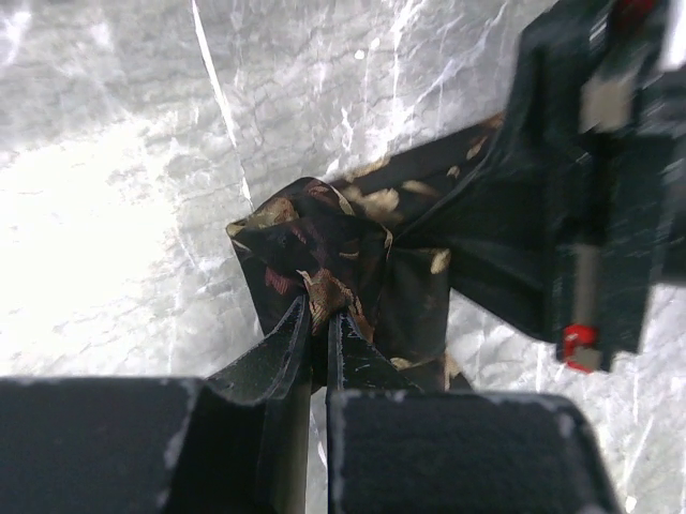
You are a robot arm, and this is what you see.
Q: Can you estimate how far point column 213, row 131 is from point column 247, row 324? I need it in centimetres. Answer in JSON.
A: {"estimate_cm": 8.5}
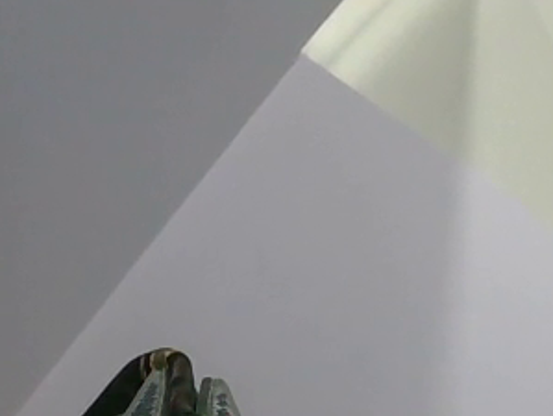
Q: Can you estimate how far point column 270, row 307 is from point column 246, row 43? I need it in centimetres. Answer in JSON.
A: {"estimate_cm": 33.5}
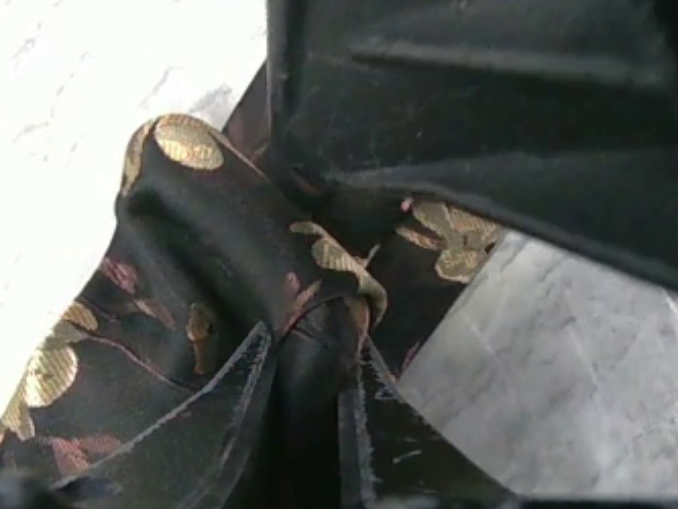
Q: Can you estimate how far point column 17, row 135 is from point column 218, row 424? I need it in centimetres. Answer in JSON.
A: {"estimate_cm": 11.9}
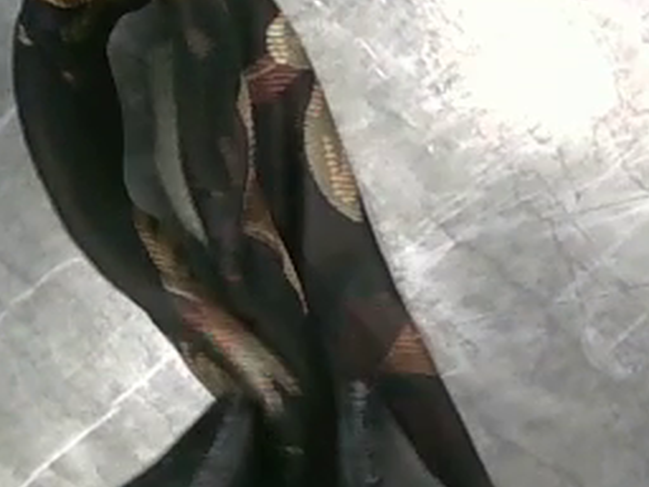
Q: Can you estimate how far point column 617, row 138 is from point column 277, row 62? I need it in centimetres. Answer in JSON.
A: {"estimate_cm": 5.1}
